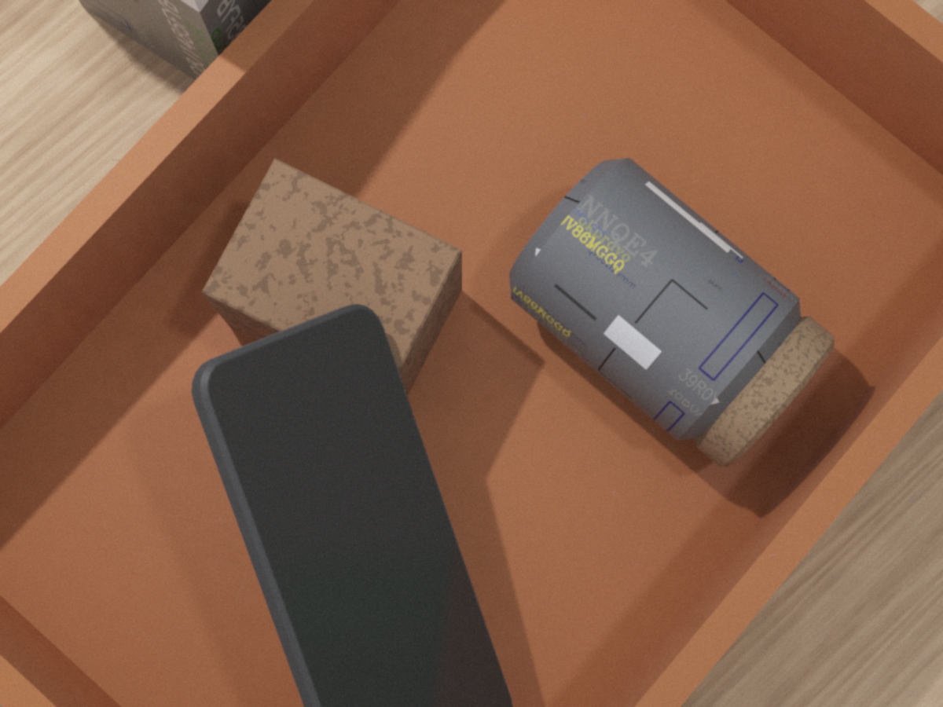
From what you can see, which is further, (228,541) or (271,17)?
(228,541)

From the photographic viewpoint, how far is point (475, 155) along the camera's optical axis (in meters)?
0.586

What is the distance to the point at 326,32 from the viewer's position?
1.817 ft

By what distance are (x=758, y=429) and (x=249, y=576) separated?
19.5cm

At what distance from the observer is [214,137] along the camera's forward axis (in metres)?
0.535

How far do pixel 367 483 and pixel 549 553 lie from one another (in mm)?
104

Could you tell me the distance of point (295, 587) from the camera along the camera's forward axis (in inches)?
18.08

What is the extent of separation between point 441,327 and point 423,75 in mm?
103

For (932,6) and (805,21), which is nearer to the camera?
(805,21)

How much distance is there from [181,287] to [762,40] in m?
0.249

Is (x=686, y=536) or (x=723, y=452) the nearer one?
(x=723, y=452)

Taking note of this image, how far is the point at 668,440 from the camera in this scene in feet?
1.862

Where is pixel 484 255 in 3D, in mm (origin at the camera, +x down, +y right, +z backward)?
(-38, 5, -579)

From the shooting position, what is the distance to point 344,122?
588 mm

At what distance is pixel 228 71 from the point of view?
1.693ft

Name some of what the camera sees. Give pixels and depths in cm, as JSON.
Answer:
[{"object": "box", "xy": [334, 266], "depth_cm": 51.1}]

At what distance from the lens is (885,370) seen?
0.567 metres

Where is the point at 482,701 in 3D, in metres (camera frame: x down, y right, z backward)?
(0.117, 0.004, -0.503)
